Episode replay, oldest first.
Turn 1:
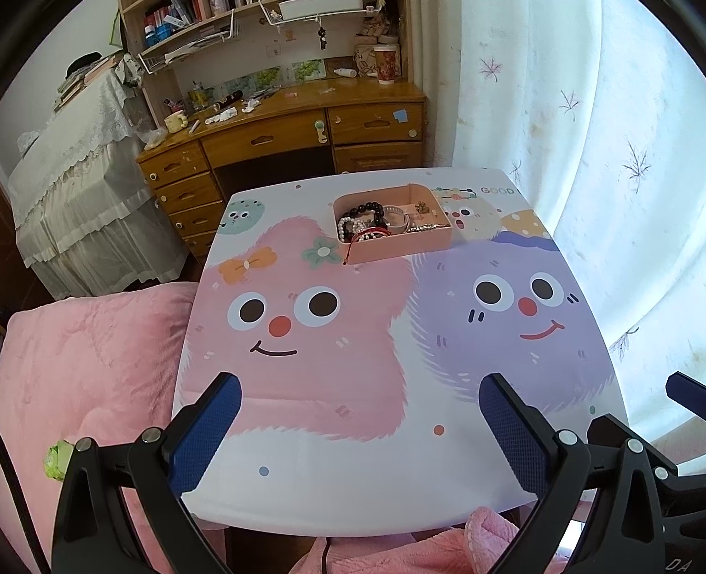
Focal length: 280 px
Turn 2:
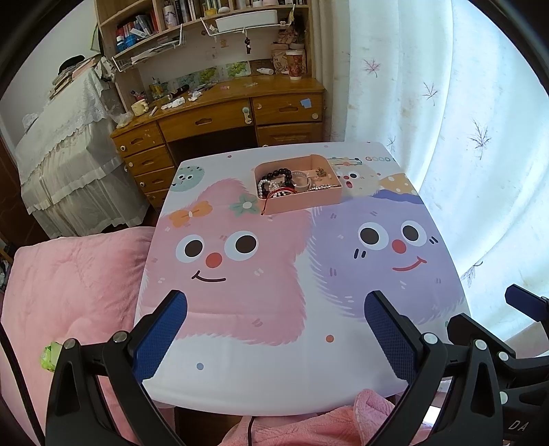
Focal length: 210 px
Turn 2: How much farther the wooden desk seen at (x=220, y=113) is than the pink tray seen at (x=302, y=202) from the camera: 435 mm.
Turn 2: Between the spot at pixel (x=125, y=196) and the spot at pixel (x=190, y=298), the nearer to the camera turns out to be the spot at pixel (x=190, y=298).
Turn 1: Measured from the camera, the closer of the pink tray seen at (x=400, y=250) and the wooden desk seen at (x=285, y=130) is the pink tray.
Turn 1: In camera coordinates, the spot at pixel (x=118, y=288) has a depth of 1278 mm.
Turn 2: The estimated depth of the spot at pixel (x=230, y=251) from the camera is 404 mm.
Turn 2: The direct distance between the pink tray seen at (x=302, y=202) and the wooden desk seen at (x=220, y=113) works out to 735 mm.
